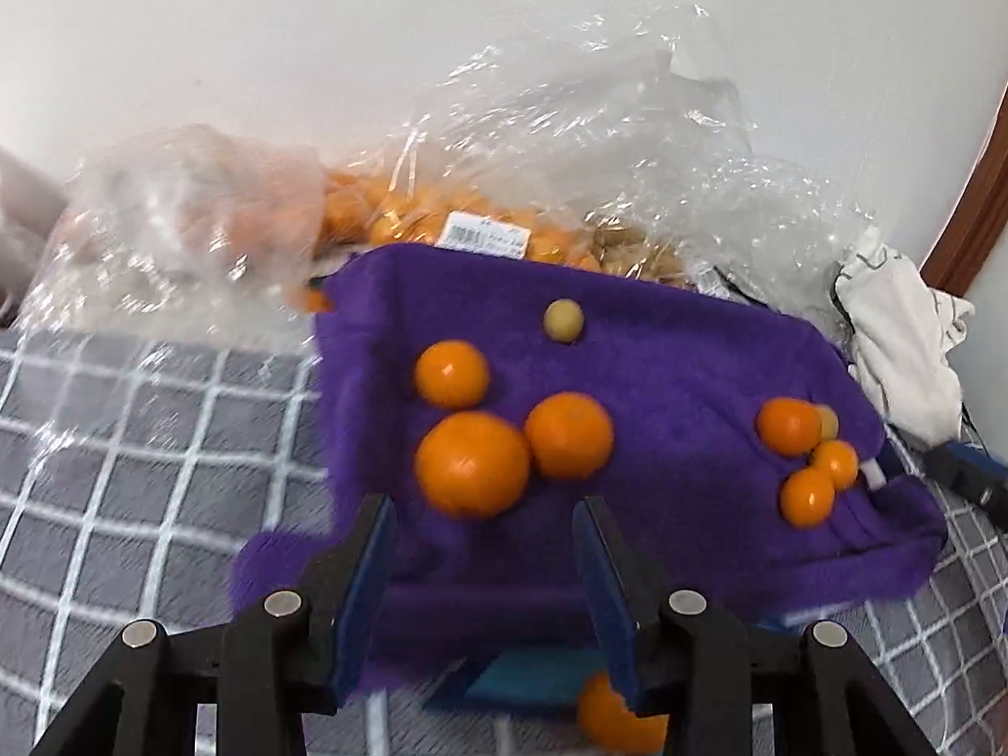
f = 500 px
**Where should a text box go to avoid covering the grey checked cover near x=72, y=486, right or left?**
right

**Dragging the grey checked cover near x=72, y=486 to the right in the image: away from the centre or toward the centre?**
toward the centre

